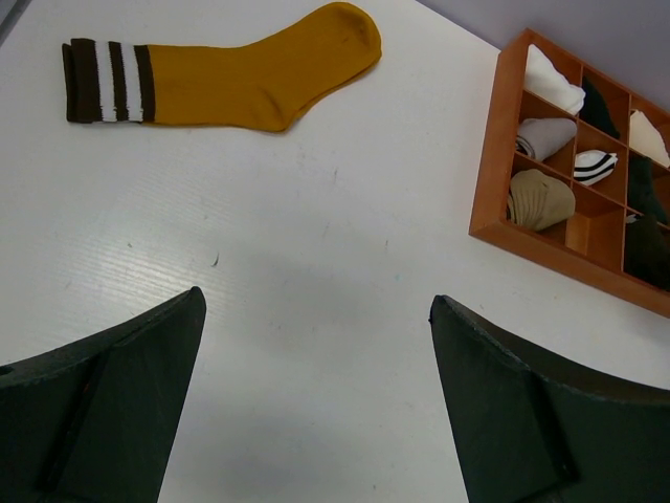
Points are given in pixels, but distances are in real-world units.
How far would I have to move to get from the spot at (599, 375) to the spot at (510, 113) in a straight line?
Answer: approx. 44.3 cm
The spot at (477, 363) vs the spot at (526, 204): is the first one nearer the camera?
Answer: yes
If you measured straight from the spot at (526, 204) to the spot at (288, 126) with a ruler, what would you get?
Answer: approx. 25.3 cm
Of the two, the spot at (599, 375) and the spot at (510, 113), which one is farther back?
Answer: the spot at (510, 113)
